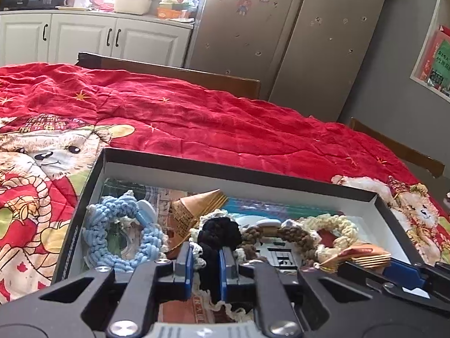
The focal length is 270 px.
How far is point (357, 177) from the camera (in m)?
0.397
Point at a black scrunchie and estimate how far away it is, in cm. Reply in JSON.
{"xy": [219, 232], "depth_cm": 15.1}
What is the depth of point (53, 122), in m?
0.303
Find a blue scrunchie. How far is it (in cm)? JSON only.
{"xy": [105, 212], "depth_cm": 17.8}
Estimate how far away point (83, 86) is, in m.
0.384
